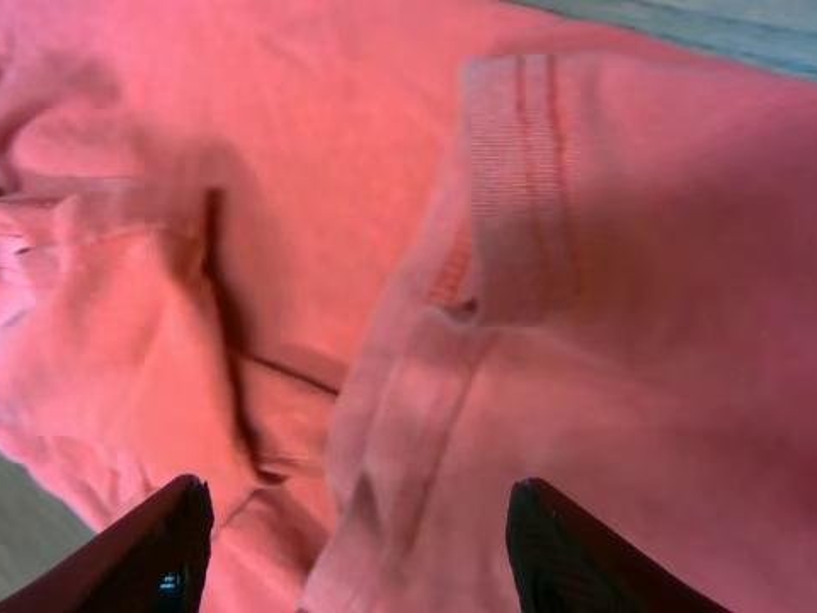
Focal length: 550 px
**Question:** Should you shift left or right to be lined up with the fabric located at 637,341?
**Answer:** right

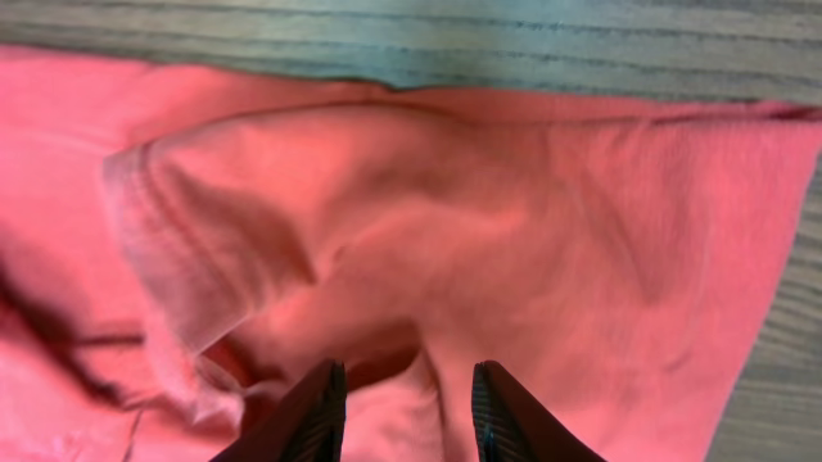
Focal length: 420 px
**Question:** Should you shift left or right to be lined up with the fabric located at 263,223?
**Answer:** left

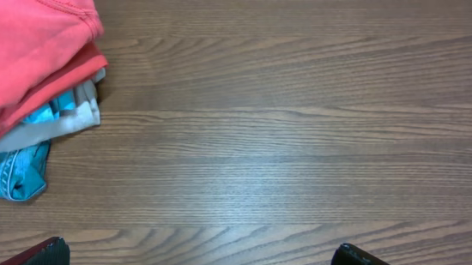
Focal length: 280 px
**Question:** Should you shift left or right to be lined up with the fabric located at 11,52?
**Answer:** left

